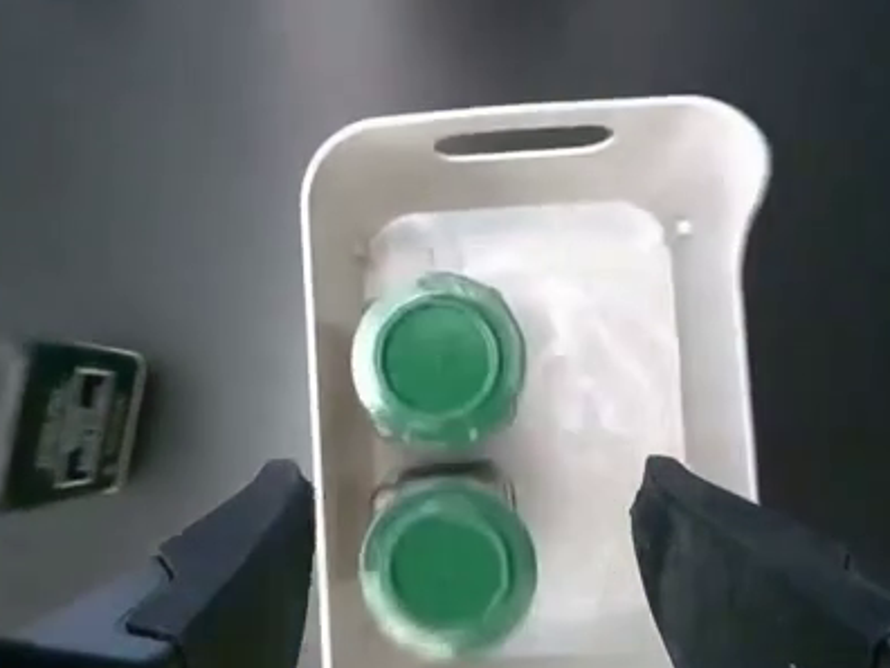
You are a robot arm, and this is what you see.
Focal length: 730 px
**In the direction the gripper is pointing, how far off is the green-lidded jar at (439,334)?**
8.2 cm

